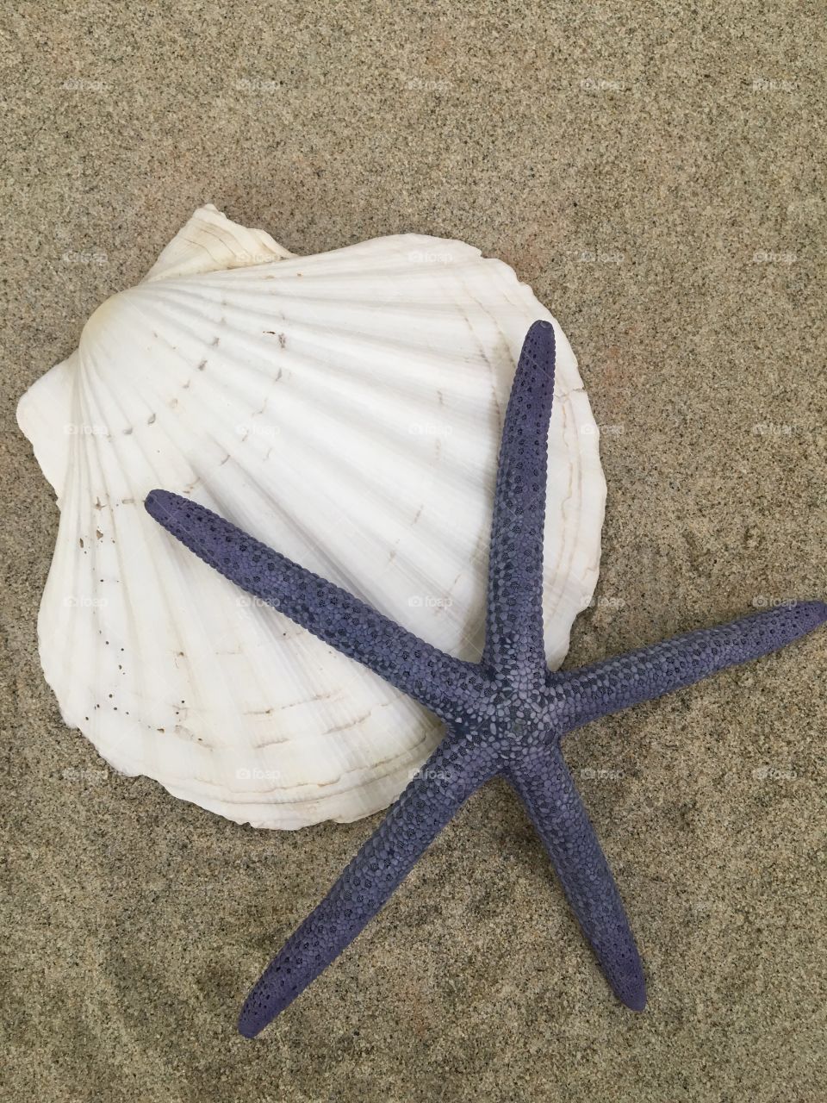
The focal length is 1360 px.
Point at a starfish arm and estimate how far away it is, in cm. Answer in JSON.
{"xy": [519, 511], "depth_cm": 25.8}
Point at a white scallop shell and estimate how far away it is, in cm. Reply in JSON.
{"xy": [314, 480], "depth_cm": 26.2}
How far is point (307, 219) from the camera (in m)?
0.292
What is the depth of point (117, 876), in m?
0.288
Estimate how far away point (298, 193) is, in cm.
29.2
